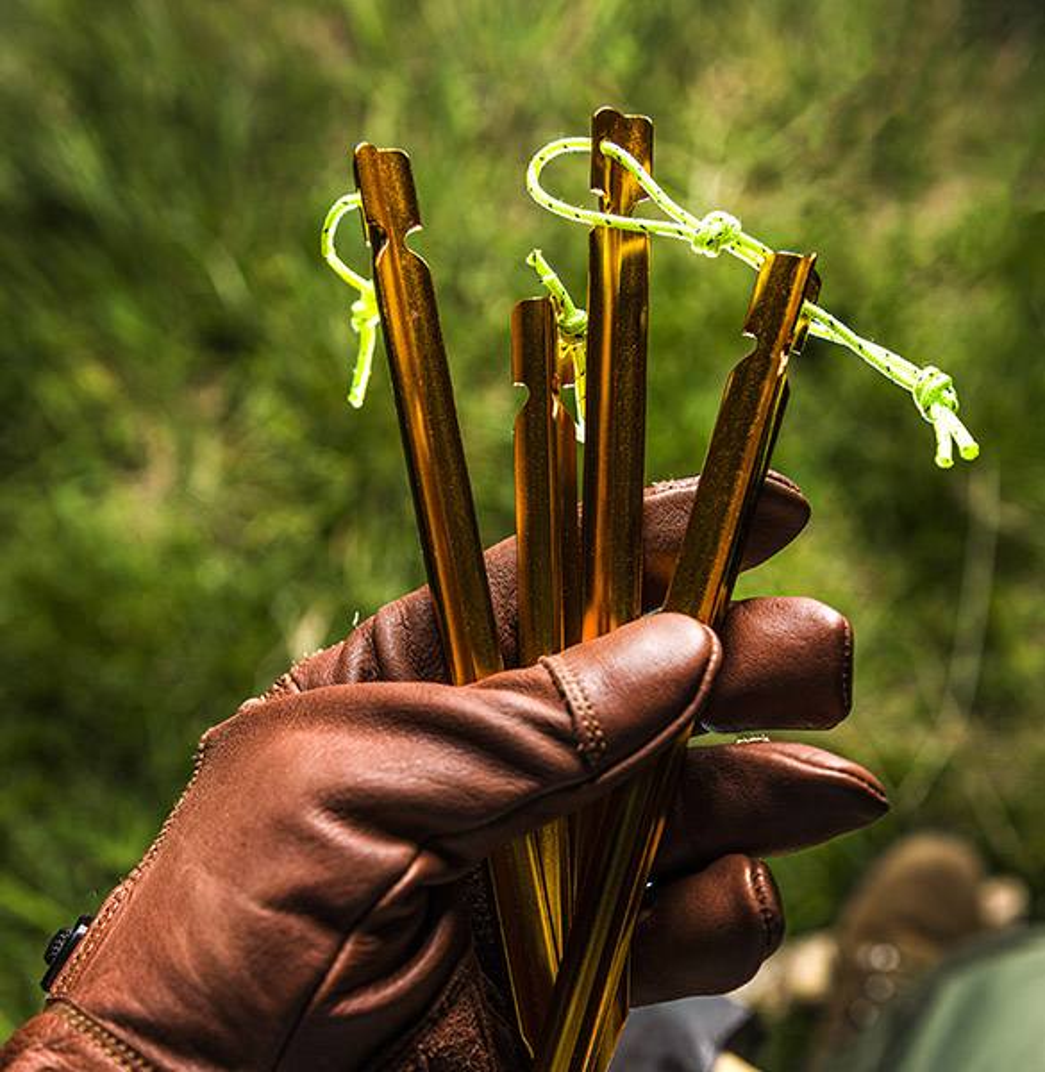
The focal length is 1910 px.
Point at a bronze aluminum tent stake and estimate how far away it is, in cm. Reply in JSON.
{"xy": [615, 429], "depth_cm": 36.4}
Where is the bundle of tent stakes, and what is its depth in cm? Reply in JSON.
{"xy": [588, 545], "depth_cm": 37.3}
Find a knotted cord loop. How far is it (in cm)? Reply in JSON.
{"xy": [749, 252], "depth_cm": 36.7}
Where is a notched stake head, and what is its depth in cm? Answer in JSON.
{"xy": [386, 193], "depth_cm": 35.6}
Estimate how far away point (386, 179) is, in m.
0.355
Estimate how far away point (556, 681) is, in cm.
35.2
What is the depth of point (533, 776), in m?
0.350
